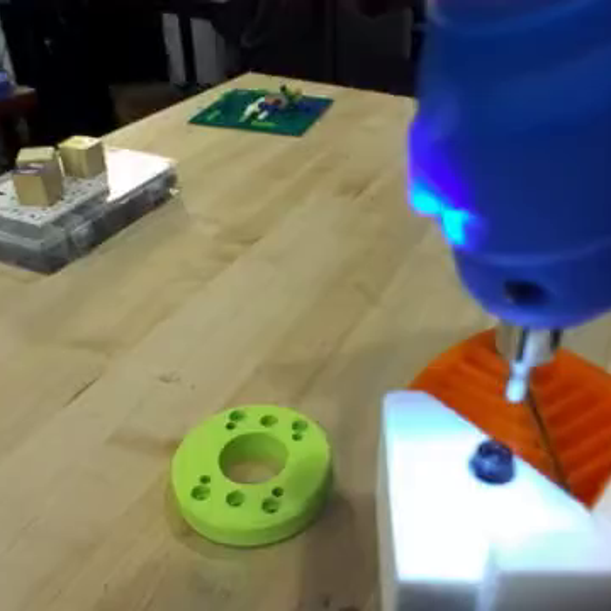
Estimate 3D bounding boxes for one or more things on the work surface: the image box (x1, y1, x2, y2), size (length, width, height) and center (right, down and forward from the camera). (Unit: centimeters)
- lime green ring: [171, 404, 331, 547], [8.4, 8.3, 2.1], [-2.9, 9.6, 34.9] cm

